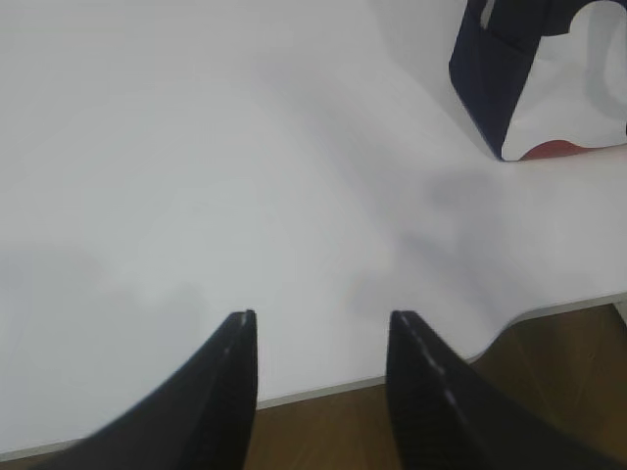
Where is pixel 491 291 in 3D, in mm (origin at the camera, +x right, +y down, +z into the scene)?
(137, 55, 373)

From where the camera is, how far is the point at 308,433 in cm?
105.4

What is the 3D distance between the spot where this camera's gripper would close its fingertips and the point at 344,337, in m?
0.238

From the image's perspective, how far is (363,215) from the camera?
16.43 inches

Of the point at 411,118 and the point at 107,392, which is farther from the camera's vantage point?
the point at 411,118

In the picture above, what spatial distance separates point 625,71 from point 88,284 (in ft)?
1.470

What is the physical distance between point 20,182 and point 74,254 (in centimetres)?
10.6

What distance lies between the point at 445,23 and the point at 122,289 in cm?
48.0

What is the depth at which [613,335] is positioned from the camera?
122.1 centimetres

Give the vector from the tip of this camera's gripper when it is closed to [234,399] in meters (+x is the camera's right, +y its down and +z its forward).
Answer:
(-0.018, 0.003, -0.027)

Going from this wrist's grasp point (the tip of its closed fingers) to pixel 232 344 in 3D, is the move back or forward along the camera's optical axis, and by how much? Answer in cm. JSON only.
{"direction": "back", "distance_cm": 2.4}

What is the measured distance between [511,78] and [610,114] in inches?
3.43

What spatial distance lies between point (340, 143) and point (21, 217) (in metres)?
0.292

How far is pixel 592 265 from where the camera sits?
38.5cm

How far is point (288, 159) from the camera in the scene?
1.505 feet

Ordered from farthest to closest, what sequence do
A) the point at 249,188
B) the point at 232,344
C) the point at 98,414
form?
the point at 249,188 → the point at 98,414 → the point at 232,344

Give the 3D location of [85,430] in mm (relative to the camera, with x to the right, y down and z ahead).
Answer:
(-147, 137, 315)

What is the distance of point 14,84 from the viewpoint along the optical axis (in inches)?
20.85

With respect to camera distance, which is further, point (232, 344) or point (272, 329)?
point (272, 329)

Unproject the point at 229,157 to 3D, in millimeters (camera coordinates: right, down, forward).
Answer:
(-80, -60, 461)

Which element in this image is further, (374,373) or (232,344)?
(374,373)

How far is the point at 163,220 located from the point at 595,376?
45.52 inches

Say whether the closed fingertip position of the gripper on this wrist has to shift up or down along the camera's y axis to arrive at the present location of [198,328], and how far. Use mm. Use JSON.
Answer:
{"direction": "down", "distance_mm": 49}

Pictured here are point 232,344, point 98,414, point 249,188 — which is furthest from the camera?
point 249,188

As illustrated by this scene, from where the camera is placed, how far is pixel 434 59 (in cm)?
55.1

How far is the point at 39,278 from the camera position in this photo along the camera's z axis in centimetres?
38.3

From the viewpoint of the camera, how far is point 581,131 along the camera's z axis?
0.416m
